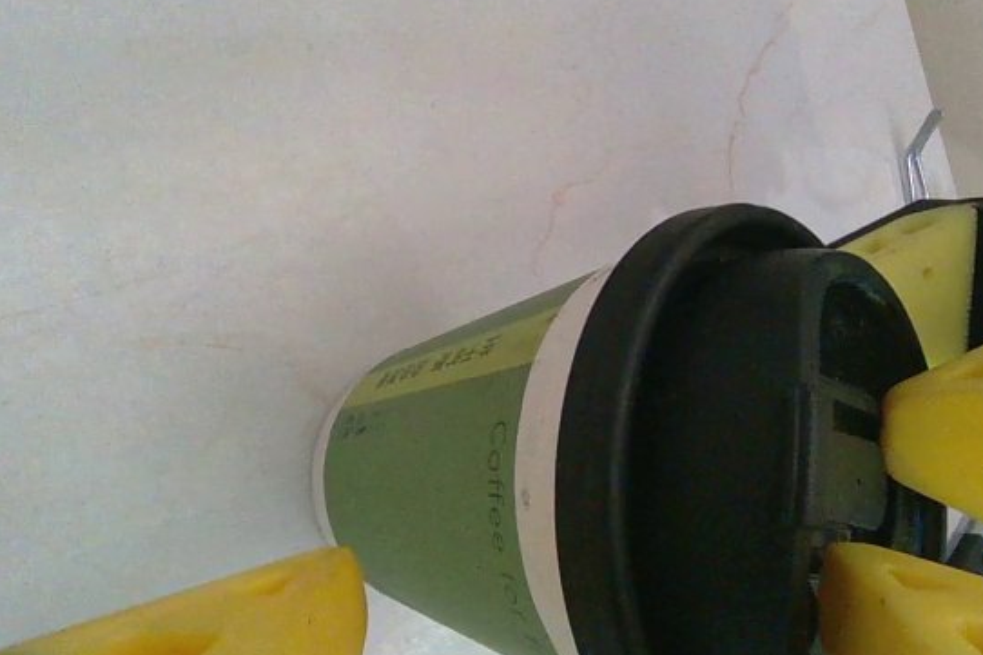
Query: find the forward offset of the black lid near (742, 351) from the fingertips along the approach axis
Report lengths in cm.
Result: Still 1.1 cm.
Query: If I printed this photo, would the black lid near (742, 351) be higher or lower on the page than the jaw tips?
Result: In the photo, the black lid near (742, 351) appears higher than the jaw tips.
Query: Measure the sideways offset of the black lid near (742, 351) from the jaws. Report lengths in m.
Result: It's 0.020 m right.
